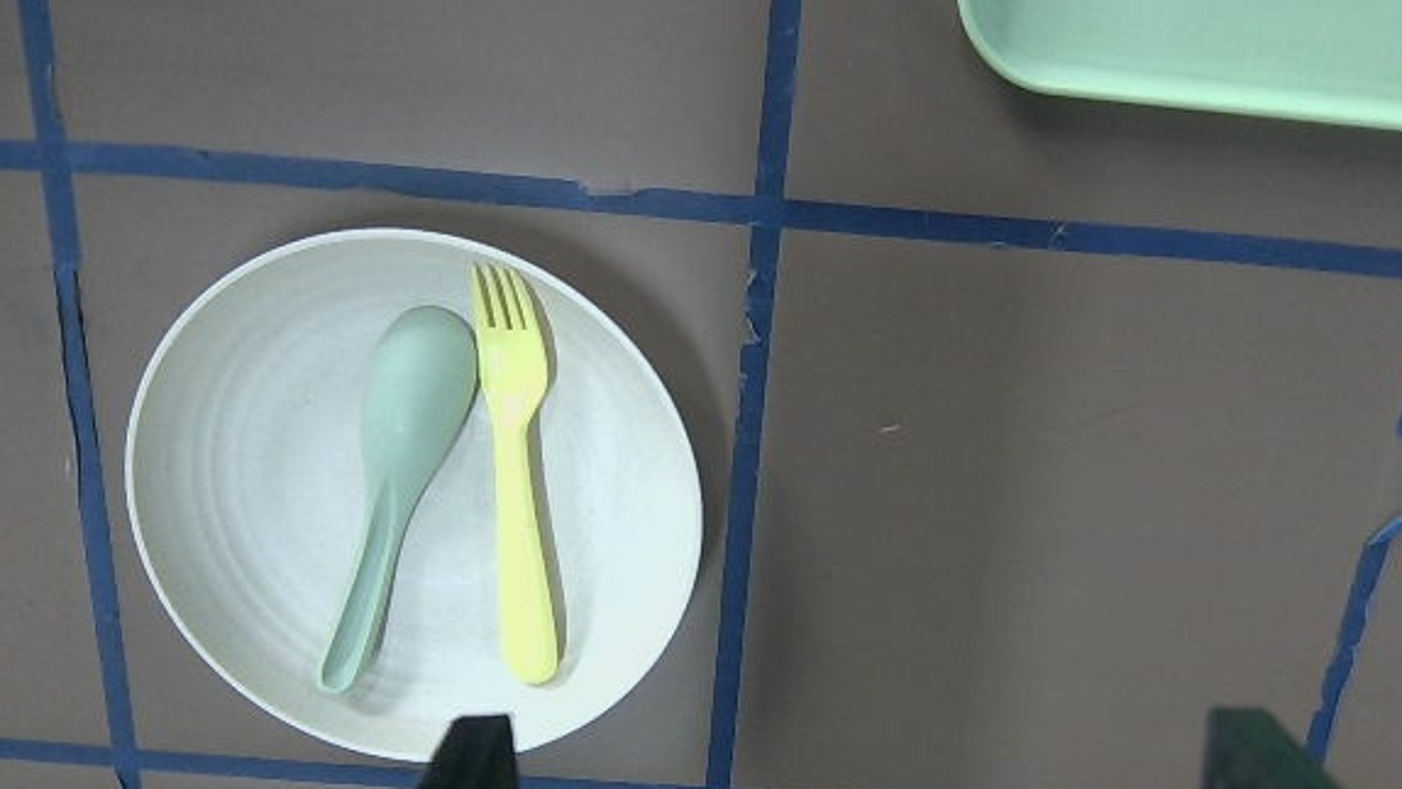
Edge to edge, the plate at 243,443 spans twenty centimetres.
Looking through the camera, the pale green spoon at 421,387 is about thirty-nine centimetres away.
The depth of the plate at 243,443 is forty centimetres.
